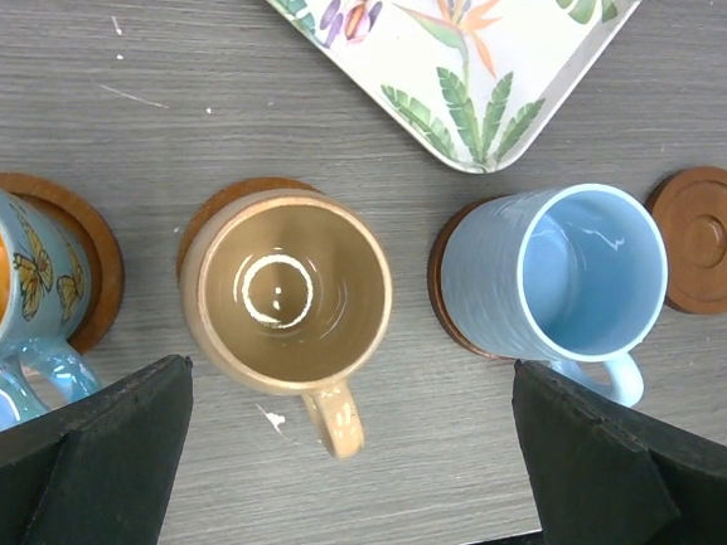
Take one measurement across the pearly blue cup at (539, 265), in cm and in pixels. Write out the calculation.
Real span ≈ 12.0 cm
Opposite edges: (453, 232), (658, 311)
Span in pixels = √((658 - 453)² + (311 - 232)²) = 220 px
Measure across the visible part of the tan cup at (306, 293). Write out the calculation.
Real span ≈ 8.7 cm
Opposite edges: (240, 381), (361, 222)
Span in pixels = √((361 - 240)² + (381 - 222)²) = 200 px
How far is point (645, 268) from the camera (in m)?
0.294
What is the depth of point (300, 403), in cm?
33.6
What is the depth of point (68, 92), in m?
0.300
